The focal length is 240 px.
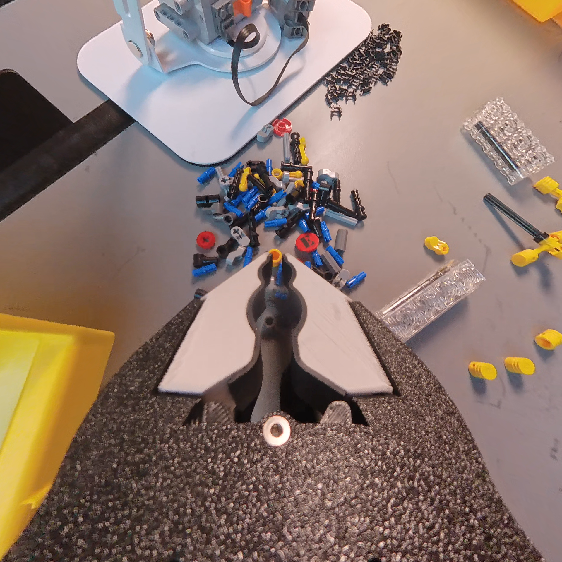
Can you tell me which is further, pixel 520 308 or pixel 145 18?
pixel 145 18

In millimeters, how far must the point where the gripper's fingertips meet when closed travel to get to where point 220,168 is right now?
86

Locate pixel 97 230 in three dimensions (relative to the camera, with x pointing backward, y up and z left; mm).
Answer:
(-165, 35, 129)

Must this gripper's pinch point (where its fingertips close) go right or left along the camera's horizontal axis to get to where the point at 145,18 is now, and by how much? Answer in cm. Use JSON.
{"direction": "left", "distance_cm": 11.9}

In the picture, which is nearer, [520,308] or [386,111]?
[520,308]

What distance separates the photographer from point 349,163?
18.6 centimetres

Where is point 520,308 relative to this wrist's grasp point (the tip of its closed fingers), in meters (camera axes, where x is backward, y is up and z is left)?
(-0.010, -0.034, -0.165)

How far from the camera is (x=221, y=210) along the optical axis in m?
0.166

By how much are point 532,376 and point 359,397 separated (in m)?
0.169

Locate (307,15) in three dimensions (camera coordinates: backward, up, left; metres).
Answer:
(-0.200, 0.225, -0.023)

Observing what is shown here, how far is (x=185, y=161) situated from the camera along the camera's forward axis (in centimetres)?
18.1

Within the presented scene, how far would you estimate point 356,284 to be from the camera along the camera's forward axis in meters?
0.163

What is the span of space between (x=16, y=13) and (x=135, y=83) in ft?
0.468

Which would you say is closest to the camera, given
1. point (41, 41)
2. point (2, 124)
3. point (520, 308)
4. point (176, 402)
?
point (176, 402)

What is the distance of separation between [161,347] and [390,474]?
6.9 cm

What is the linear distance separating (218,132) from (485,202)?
21.3 centimetres

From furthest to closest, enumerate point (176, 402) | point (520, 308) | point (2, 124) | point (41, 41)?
point (41, 41) → point (2, 124) → point (520, 308) → point (176, 402)

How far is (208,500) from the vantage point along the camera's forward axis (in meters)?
0.042

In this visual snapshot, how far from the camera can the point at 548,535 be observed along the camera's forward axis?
131 mm

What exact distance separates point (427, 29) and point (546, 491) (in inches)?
14.59

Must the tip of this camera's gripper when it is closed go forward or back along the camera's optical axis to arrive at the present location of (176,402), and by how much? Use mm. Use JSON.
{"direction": "back", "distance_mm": 92}

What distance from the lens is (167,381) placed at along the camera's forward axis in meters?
0.066

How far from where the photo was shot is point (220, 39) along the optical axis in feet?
0.638

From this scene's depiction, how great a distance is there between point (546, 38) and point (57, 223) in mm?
457

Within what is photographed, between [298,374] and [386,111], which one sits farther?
[386,111]

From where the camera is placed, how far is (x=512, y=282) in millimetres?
167

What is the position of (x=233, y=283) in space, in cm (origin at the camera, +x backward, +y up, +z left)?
(-10.7, -0.1, 2.2)
